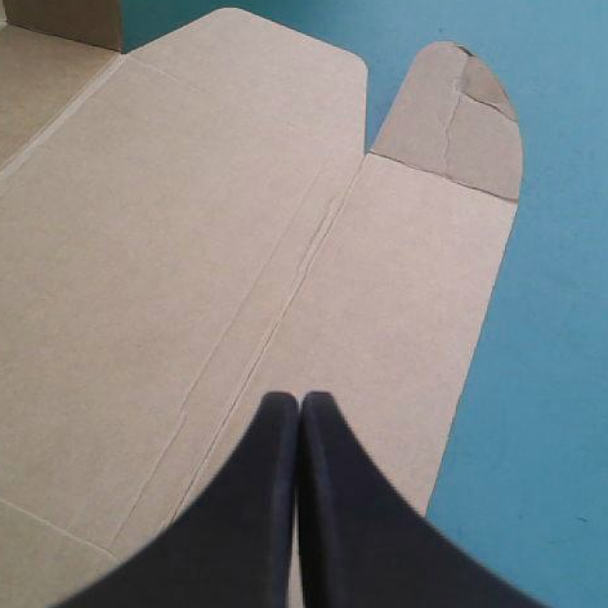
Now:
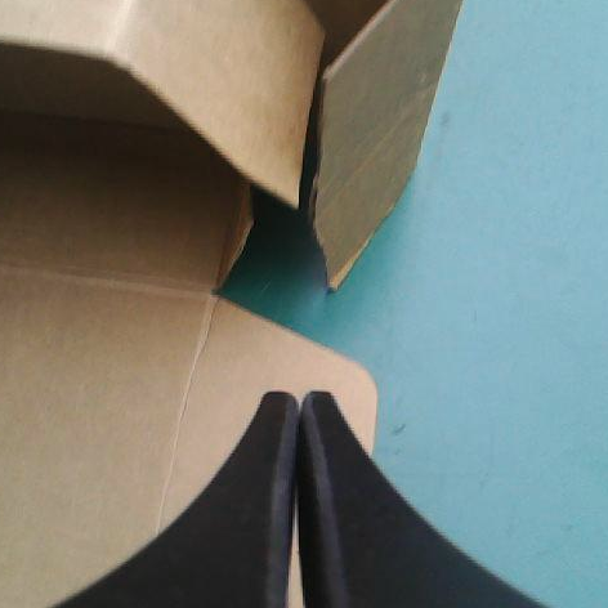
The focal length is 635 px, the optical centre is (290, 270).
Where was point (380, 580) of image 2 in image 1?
on the gripper
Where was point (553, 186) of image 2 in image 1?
[554, 222]
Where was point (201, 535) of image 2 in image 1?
on the gripper
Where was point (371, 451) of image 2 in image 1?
[368, 428]
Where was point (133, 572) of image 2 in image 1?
on the gripper
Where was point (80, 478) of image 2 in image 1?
[57, 413]
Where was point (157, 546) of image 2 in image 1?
on the gripper
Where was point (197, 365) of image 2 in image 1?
[199, 324]
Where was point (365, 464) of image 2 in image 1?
on the gripper
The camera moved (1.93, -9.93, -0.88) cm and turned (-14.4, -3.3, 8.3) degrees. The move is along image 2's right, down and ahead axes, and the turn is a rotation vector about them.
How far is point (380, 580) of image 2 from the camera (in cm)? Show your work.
Same point in image 1: it moves with the camera, so can't triangulate
Depth ≈ 6.4 cm
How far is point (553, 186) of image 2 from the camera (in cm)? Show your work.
Same point in image 1: (554, 222)
Lens distortion: small
With the camera's turn undone = (554, 222) rotated by (14.4, 3.3, -8.3) degrees = (593, 7)
Disparity in y = 7 - 186 = -179 px
Pixels from centre = 7 - 270 = -263 px
Depth = (focal length * move down - pixels from centre * move ahead) / disparity = (635 * (-9.93) - (-263) * (-0.88)) / (-179) = (-6305.55 - 231.44) / (-179) = -6536.99 / (-179) = 36.5 cm
